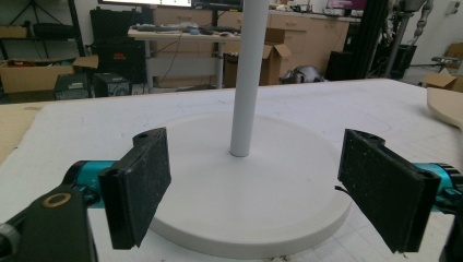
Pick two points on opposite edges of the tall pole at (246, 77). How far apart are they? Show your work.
Physical size ≈ 1.8 cm
Opposite edges: (237, 77), (259, 79)
Apparent size = √((259 − 237)² + (79 − 77)²) = 22 px
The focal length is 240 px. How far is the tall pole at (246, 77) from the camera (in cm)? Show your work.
Depth = focal length × physical size / apparent size = 240 × 1.8 / 22 = 19.6 cm
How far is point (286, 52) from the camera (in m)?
2.321
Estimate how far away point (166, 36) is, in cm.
141.6
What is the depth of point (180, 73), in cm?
200.5
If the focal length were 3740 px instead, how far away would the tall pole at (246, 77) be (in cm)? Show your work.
Depth = focal length × physical size / apparent size = 3740 × 1.8 / 22 = 306.0 cm
